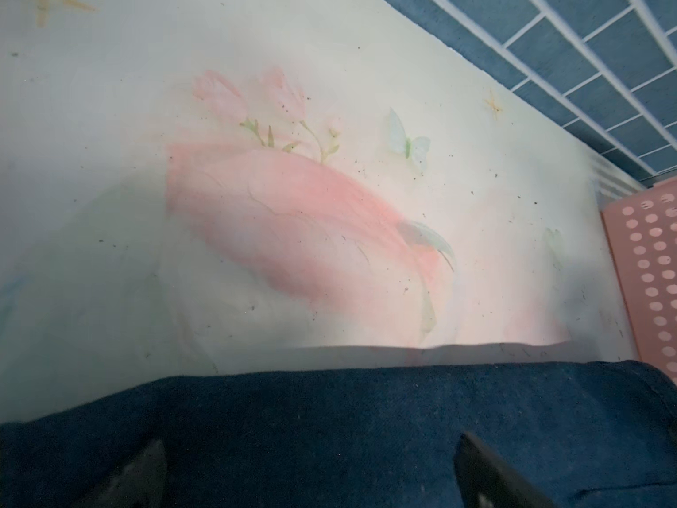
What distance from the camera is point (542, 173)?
0.336m

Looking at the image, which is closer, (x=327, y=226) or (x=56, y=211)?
(x=56, y=211)

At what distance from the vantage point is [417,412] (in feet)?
0.453

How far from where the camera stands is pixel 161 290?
0.353 feet

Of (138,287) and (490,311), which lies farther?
(490,311)

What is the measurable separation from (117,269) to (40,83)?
71mm

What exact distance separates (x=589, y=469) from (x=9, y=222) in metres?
0.304

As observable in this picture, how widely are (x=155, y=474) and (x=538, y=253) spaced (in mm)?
318

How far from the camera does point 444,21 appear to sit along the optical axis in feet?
0.988

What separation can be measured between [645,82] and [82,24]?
1.746 feet

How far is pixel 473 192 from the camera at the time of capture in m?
0.252

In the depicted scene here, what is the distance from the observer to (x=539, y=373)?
19.6 centimetres

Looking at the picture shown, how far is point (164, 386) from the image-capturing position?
0.096m

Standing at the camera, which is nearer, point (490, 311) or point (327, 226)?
point (327, 226)

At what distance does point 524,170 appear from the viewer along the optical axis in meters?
0.314

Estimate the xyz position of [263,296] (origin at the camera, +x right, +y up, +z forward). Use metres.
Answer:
(-0.035, -0.018, 0.130)

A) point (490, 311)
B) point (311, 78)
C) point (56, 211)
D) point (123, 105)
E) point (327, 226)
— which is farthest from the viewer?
point (490, 311)

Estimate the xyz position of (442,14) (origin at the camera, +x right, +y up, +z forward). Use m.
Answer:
(0.091, 0.201, 0.296)

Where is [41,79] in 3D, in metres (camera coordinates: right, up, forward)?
(-0.110, 0.060, 0.104)

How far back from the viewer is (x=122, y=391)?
92 millimetres

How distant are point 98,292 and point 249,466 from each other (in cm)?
7.8

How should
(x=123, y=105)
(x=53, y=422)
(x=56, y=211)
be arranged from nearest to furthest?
(x=53, y=422) < (x=56, y=211) < (x=123, y=105)

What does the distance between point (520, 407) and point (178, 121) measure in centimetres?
22.5
